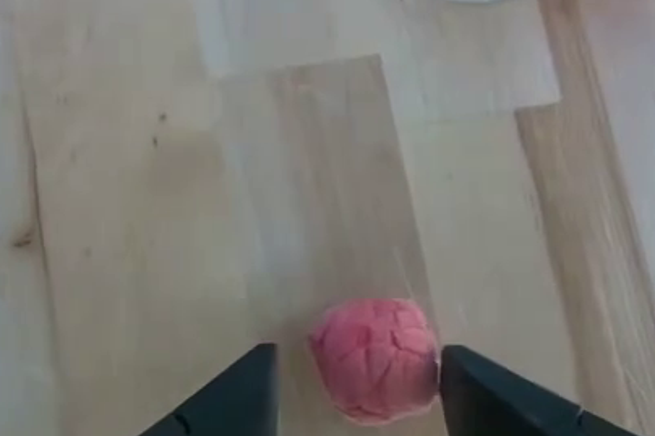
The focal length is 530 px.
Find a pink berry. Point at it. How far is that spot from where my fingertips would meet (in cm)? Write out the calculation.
Where the fingertips would meet: pixel (375, 368), depth: about 10.9 cm
Pink berry: pixel (373, 360), depth: about 11.3 cm
Ahead = object depth - fingertip depth = 11.3 - 10.9 = 0.4 cm
Right of the fingertips: about 0.0 cm
Down from the fingertips: about -0.1 cm
Total distance = sqrt(ahead^2 + right^2 + down^2) = sqrt(0.4^2 + 0.0^2 + (-0.1)^2) = 0.4 cm
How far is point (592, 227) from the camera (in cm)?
13.2
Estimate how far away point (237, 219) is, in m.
0.128
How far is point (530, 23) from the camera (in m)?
0.135
